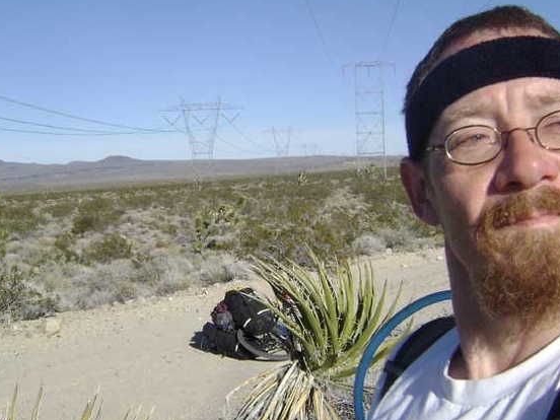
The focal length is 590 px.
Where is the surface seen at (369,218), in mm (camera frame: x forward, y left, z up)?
(18641, -2884, -277)

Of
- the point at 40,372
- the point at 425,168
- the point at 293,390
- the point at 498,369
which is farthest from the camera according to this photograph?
the point at 40,372

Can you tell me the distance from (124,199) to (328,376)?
135ft

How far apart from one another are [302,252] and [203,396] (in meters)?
6.87

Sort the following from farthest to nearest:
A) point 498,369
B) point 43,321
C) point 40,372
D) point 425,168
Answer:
point 43,321 → point 40,372 → point 425,168 → point 498,369

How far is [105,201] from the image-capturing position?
131 ft

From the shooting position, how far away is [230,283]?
11532 mm

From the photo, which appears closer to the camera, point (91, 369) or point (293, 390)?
point (293, 390)

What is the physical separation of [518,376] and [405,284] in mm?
9513

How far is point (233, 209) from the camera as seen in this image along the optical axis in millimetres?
17219

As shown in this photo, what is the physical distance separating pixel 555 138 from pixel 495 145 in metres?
0.13

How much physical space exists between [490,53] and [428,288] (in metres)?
9.13

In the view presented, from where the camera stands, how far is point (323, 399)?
3.41 m

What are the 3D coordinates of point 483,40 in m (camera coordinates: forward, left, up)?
(1.42, -0.50, 0.42)

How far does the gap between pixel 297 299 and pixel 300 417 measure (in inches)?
25.9

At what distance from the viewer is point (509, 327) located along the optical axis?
1242 millimetres

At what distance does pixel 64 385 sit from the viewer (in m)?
7.23

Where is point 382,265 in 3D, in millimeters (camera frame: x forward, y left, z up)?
(12351, -2193, -1175)

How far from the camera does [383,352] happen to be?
3.45m

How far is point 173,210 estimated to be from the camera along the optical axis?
32790 mm

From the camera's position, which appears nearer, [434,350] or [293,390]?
[434,350]

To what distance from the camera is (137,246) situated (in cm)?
1992

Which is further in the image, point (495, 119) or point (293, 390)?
point (293, 390)
